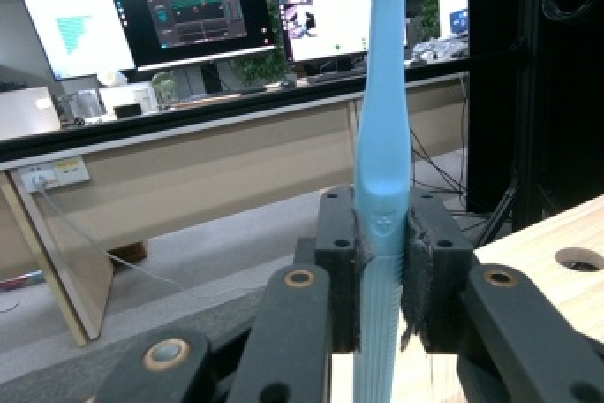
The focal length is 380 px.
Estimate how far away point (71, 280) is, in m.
1.369
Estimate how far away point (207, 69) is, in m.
1.822
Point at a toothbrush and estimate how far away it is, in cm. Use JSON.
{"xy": [384, 140], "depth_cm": 8.2}
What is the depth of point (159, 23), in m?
1.639
